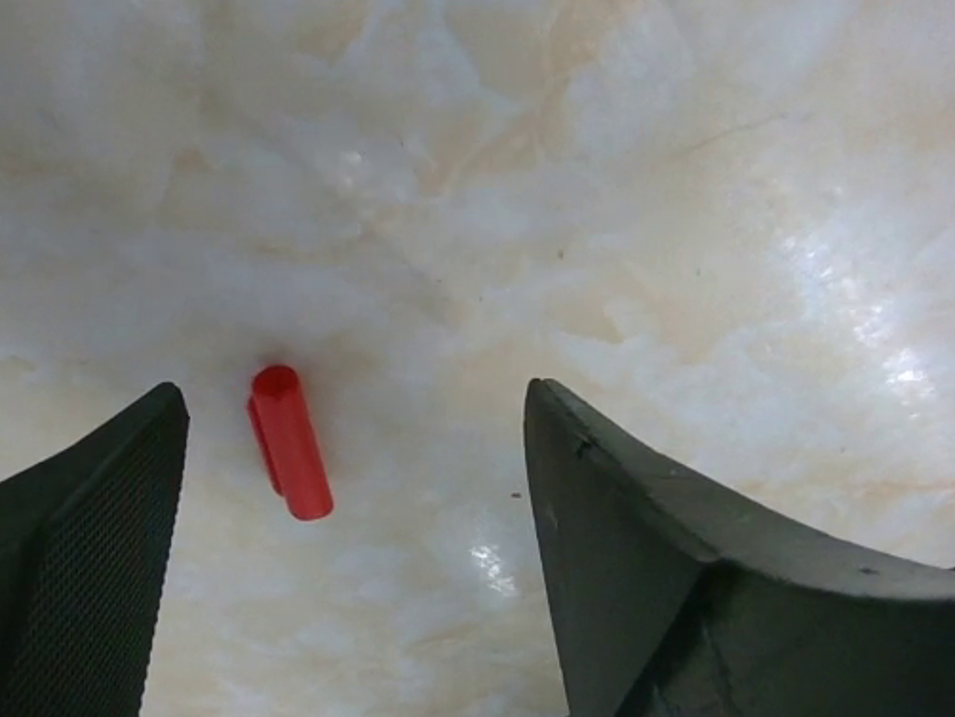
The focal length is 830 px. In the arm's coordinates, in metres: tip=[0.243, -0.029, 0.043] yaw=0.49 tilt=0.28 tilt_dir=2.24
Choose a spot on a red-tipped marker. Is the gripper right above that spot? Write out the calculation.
Red-tipped marker: pixel (278, 407)
Spot straight below the gripper: (363, 306)
Error right in the image ≈ -0.018 m
Error up in the image ≈ -0.023 m
Image right, in the arm's axes = (cos(yaw), sin(yaw)) = (cos(0.49), sin(0.49)) = (0.882, 0.471)
Image up, in the arm's axes = (-sin(yaw), cos(yaw)) = (-0.471, 0.882)
Move = error right * image right + error up * image up = -0.018 * (0.882, 0.471) + (-0.023) * (-0.471, 0.882) = (-0.005, -0.029) m
Goal = tip + move = (0.243, -0.029) + (-0.005, -0.029) = (0.238, -0.058) m
Distance to move = sqrt((-0.005)^2 + (-0.029)^2) = 0.029 m
Lined up (within 0.02 m)? 0.029 >= 0.02, so no
